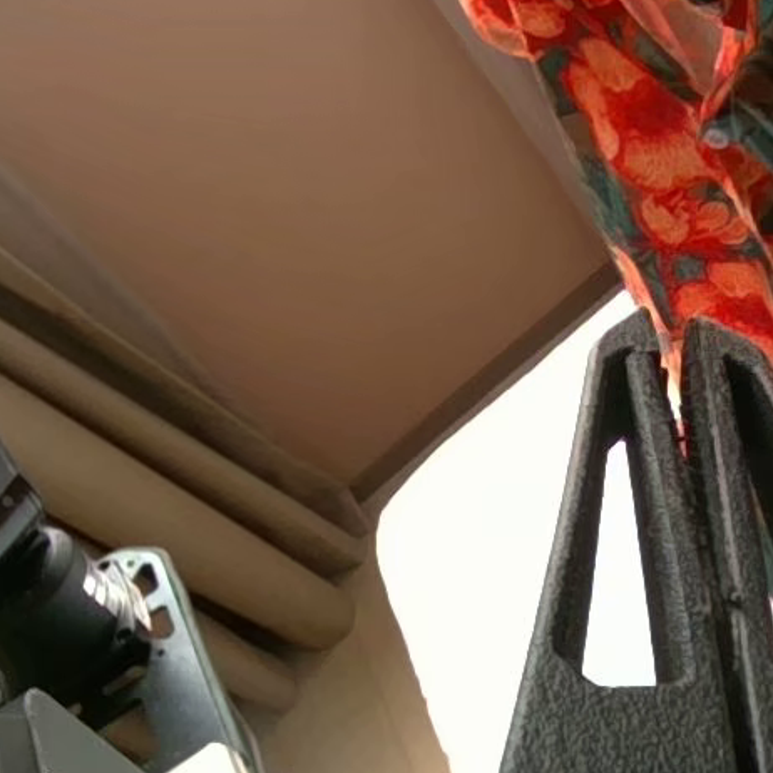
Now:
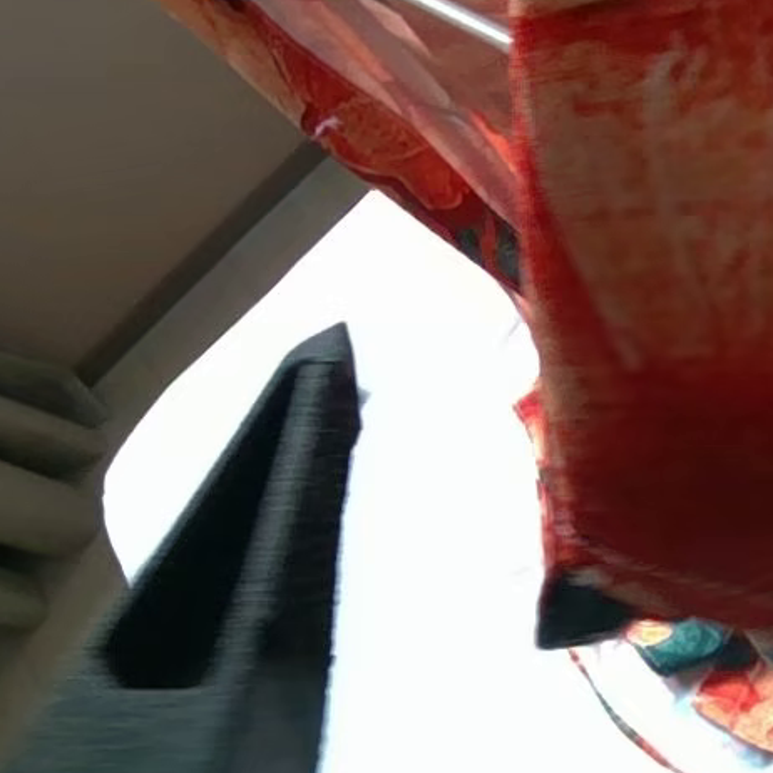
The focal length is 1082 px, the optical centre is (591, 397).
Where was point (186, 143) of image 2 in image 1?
[466, 295]
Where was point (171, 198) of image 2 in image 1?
[448, 342]
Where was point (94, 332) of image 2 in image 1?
[372, 453]
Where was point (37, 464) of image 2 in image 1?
[311, 562]
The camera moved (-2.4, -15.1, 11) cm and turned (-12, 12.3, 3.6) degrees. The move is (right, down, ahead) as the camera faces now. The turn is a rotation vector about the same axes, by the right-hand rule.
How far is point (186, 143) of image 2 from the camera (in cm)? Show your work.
In image 1: (466, 295)
Lens distortion: small
Corrected for the turn = (466, 295) rotated by (12, -12.3, -3.6) degrees = (194, 63)
Shift in y = 63 - 143 = -80 px
Pixels from centre = 63 - 397 = -334 px
Depth = (focal length · move down - pixels from centre · move ahead) / shift = (1082 · (-15.1) - (-334) · 11) / (-80) = (-16338.2 - (-3674)) / (-80) = -12664.2 / (-80) = 158.3 cm
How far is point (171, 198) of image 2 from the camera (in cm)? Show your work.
In image 1: (448, 342)
Lens distortion: small
Corrected for the turn = (448, 342) rotated by (12, -12.3, -3.6) degrees = (180, 116)
Shift in y = 116 - 198 = -82 px
Pixels from centre = 116 - 397 = -281 px
Depth = (focal length · move down - pixels from centre · move ahead) / shift = (1082 · (-15.1) - (-281) · 11) / (-82) = (-16338.2 - (-3091)) / (-82) = -13247.2 / (-82) = 161.6 cm
